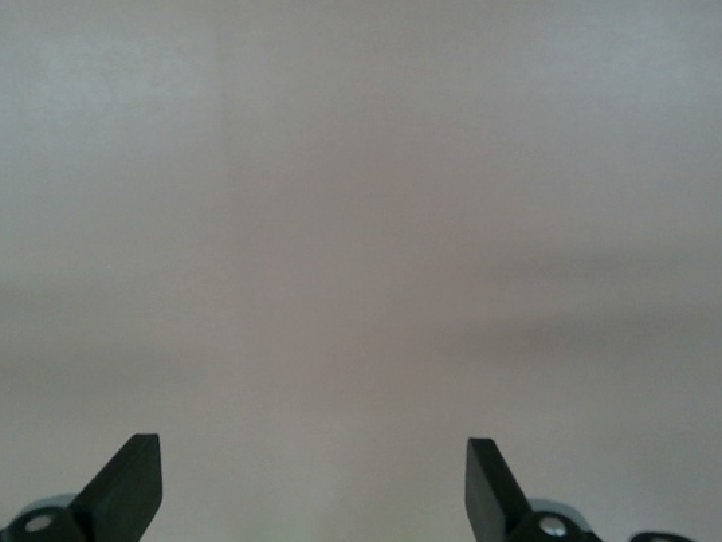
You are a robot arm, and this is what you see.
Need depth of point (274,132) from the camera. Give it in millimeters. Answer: 530
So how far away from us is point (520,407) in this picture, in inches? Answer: 23.9
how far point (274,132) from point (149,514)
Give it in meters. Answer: 0.443
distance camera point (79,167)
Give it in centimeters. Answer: 53.6
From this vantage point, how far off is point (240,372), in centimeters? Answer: 59.2
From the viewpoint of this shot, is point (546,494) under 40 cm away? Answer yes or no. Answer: no
